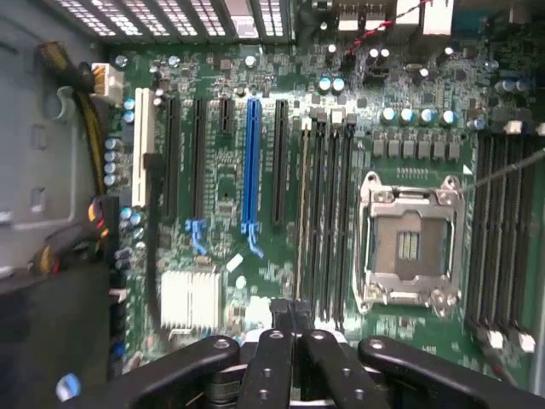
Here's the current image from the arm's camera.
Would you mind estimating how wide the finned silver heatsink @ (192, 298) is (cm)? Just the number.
4.5
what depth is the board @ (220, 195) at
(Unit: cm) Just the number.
25.4
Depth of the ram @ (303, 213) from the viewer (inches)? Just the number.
9.7
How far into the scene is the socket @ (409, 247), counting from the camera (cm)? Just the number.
24.1
